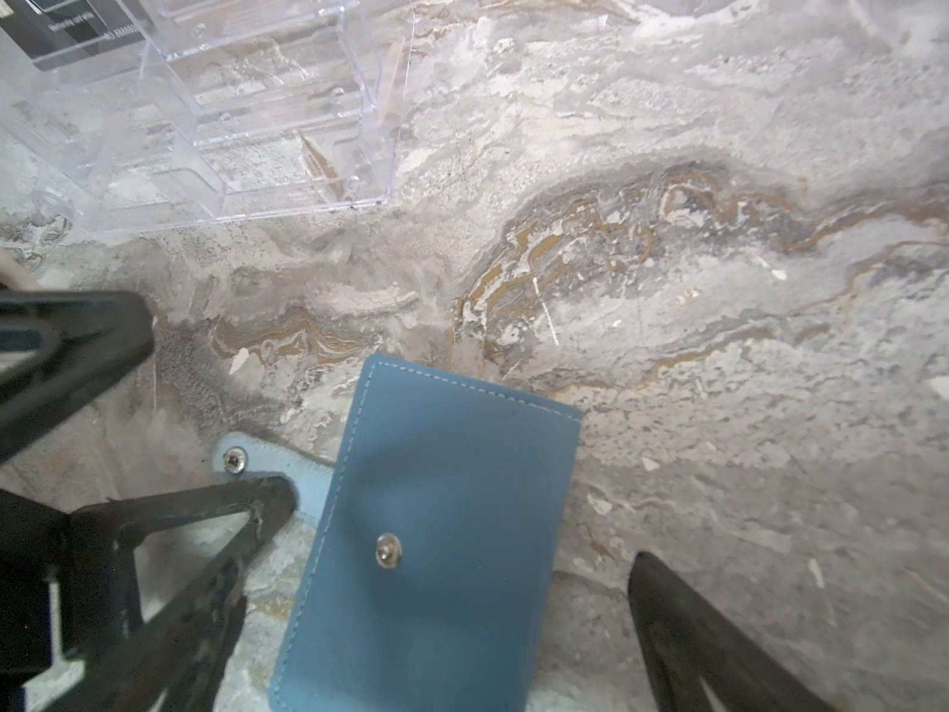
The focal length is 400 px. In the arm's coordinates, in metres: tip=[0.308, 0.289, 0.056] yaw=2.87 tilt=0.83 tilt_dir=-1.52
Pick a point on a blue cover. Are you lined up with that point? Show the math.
Blue cover: at (459, 451)
Where the gripper would land if it went straight down: (450, 562)
Offset right in the image ≈ 0.003 m
Offset up in the image ≈ 0.028 m
Image right, in the arm's axes = (cos(yaw), sin(yaw)) = (cos(2.87), sin(2.87)) = (-0.963, 0.268)
Image up, in the arm's axes = (-sin(yaw), cos(yaw)) = (-0.268, -0.963)
Move = offset right × image right + offset up × image up = 0.003 × (-0.963, 0.268) + 0.028 × (-0.268, -0.963) = (-0.010, -0.026) m
New position = tip + move = (0.308, 0.289) + (-0.010, -0.026) = (0.298, 0.263) m
Distance to move = √((-0.010)² + (-0.026)²) = 0.028 m
Lined up (within 0.02 m)? 0.028 ≥ 0.02, so no
